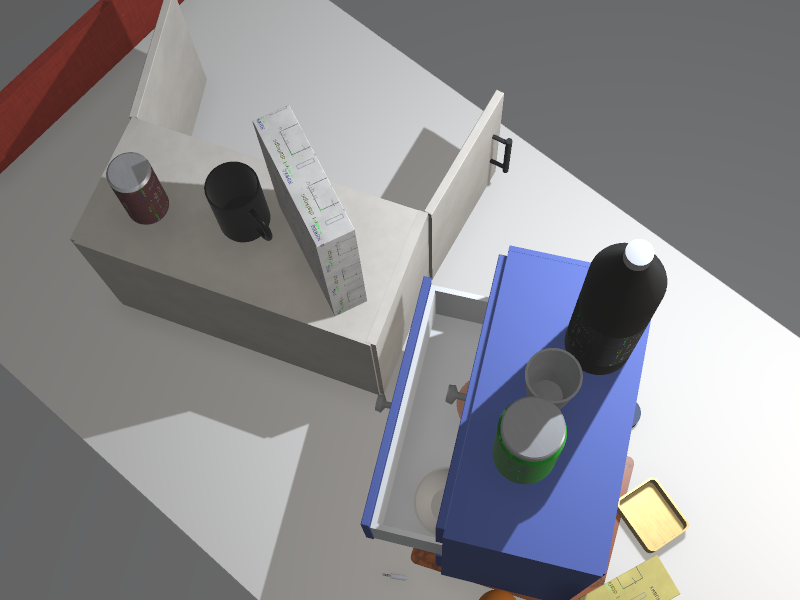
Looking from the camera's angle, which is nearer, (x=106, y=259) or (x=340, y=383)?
(x=106, y=259)

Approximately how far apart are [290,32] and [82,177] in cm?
48.9

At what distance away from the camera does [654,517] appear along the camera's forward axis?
5.837ft

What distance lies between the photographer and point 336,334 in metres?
1.613

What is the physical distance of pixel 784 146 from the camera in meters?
2.826

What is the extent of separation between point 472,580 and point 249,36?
1.117 metres

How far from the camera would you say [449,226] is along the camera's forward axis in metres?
1.847

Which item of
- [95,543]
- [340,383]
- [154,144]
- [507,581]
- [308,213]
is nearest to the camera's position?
[308,213]

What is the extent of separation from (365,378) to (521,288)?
16.97 inches

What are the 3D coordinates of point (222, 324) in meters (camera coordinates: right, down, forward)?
(-0.296, 0.041, 1.811)

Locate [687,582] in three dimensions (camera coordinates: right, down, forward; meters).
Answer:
(0.462, 0.454, 1.747)

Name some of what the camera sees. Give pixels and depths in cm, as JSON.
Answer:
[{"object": "mug", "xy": [234, 194], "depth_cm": 167.7}, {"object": "box", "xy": [312, 209], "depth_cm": 138.7}]

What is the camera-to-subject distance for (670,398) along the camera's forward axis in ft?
6.073

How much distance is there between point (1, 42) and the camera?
3.010 meters

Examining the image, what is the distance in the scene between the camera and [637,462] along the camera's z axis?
1815mm

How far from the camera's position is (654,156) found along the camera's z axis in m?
2.828

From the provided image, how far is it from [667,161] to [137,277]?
1.592 meters

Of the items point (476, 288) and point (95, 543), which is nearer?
point (476, 288)
